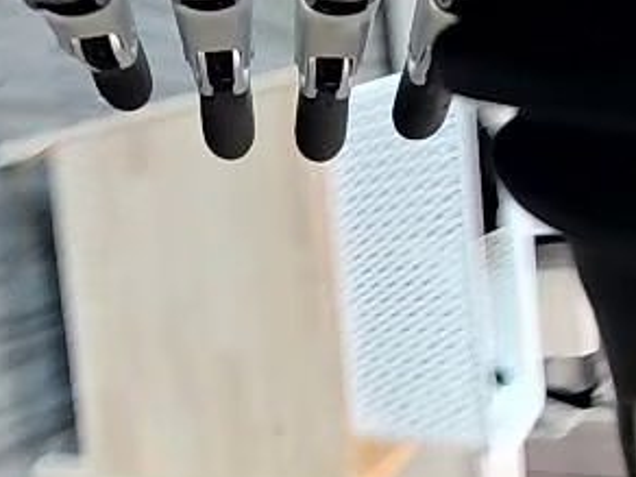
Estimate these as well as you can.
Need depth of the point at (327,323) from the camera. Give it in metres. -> 0.634 m
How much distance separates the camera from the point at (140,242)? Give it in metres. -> 0.730 m
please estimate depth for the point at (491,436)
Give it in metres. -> 0.588 m
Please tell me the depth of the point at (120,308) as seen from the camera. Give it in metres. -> 0.753 m
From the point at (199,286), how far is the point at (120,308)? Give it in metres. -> 0.113 m
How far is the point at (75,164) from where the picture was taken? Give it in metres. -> 0.761 m
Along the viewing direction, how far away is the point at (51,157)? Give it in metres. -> 0.765 m
